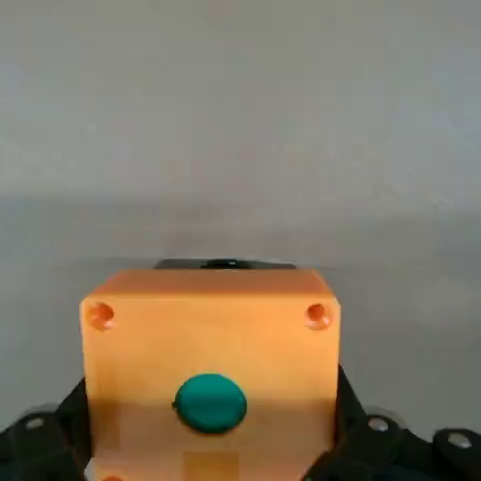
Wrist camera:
Query: Do you know how wide the green button is? (Unit: cm)
Result: 2.2 centimeters
Query: What's the camera depth reading for the green button? (Unit: cm)
Result: 11.8 centimeters
Query: How far back from the lens is the orange button box? (Unit: cm)
Result: 11.6 centimeters
